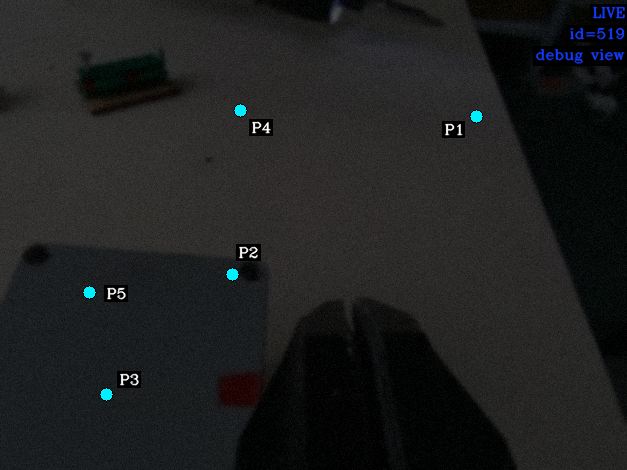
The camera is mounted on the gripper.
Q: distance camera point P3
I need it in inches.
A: Point P3 sits about 5.1 inches away.
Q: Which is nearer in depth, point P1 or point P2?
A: Point P2 is closer to the camera.
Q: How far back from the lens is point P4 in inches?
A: About 12.0 inches from the camera.
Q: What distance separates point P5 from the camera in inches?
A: The depth is 5.9 inches.
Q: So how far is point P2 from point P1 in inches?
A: ~8.7 inches
